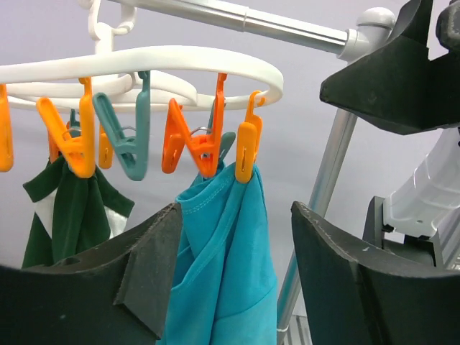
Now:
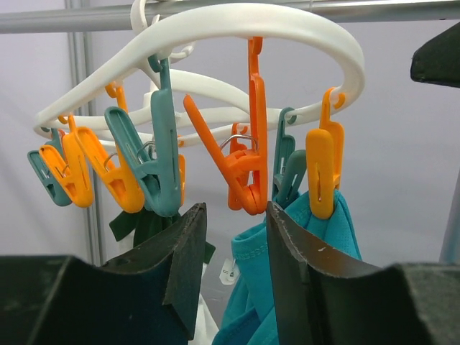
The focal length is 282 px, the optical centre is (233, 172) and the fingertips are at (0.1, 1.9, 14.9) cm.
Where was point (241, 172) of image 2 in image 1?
[201, 153]
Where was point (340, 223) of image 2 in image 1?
[255, 186]
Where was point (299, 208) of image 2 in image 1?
[226, 175]
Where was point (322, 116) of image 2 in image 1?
[248, 110]
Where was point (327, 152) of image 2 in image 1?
[252, 139]
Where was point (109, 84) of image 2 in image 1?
[88, 76]
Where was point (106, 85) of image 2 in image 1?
[82, 76]
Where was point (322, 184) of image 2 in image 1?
[246, 159]
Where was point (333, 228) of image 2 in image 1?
[250, 190]
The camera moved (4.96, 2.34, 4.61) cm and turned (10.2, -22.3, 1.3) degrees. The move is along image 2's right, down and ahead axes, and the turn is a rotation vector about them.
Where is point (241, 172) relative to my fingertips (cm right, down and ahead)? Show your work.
In image 1: (201, 153)
Lens distortion: small
With the camera's turn undone = (201, 153) rotated by (-10.2, 22.3, -1.3) degrees = (313, 204)
Shift in x = 313 - 241 = 72 px
Pixels from centre = 313 - 233 = 80 px
Depth = (focal length · move right - pixels from centre · move ahead) / shift = (282 · 4.96 - 80 · 4.61) / 72 = (1398.72 - 368.8) / 72 = 1029.92 / 72 = 14.3 cm
Right of the camera = (x - centre x) · depth / focal length = (241 - 233) · 14.3 / 282 = 0.4 cm
Down from the camera = (y - centre y) · depth / focal length = (172 - 172) · 14.3 / 282 = 0.0 cm
Offset = (right, down, depth) - fingertips = (0.4, 0.0, 14.3) - (0.1, 1.9, 14.9) = (0.3, -1.9, -0.6) cm
Would closing now pinch that exact spot? maybe
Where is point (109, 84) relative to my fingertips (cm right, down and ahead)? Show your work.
In image 1: (88, 76)
Lens distortion: small
With the camera's turn undone = (88, 76) rotated by (-10.2, 22.3, -1.3) degrees = (211, 139)
Shift in x = 211 - 109 = 102 px
Pixels from centre = 211 - 233 = -22 px
Depth = (focal length · move right - pixels from centre · move ahead) / shift = (282 · 4.96 - (-22) · 4.61) / 102 = (1398.72 - (-101.42)) / 102 = 1500.14 / 102 = 14.7 cm
Right of the camera = (x - centre x) · depth / focal length = (109 - 233) · 14.7 / 282 = -6.5 cm
Down from the camera = (y - centre y) · depth / focal length = (84 - 172) · 14.7 / 282 = -4.6 cm
Offset = (right, down, depth) - fingertips = (-6.5, -4.6, 14.7) - (0.1, 1.9, 14.9) = (-6.6, -6.5, -0.2) cm
Would closing now pinch that exact spot? no
